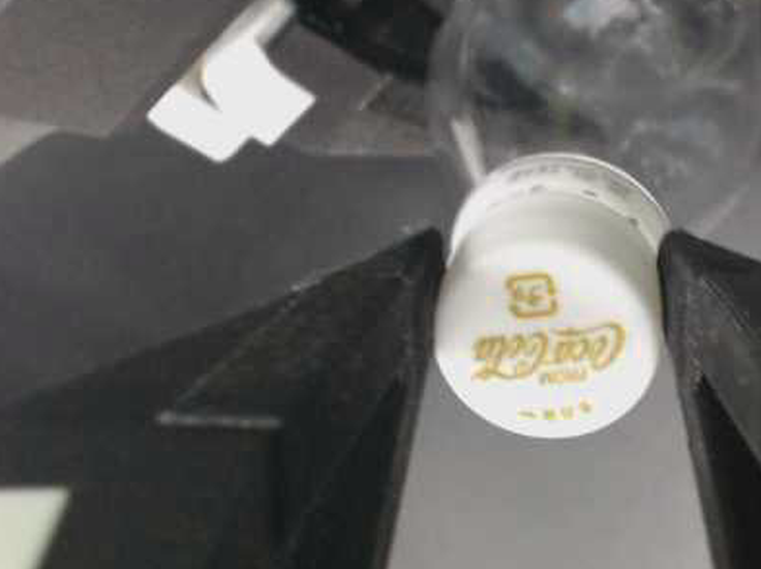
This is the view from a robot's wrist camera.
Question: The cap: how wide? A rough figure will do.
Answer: approximately 1 in

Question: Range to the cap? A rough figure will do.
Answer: approximately 6 in

